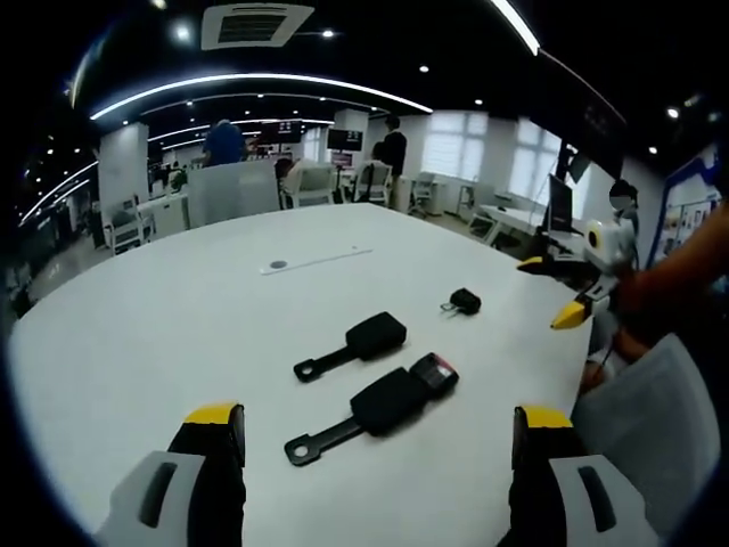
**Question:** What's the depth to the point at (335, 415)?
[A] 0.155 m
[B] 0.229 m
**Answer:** [B] 0.229 m

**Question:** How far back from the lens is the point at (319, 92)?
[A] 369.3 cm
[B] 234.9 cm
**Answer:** [A] 369.3 cm

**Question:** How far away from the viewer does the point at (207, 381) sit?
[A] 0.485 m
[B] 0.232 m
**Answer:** [B] 0.232 m

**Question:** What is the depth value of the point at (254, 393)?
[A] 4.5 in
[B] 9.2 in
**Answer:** [B] 9.2 in

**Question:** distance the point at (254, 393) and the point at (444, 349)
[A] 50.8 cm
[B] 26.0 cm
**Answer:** [B] 26.0 cm

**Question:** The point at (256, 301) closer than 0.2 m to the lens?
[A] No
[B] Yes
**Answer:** [A] No

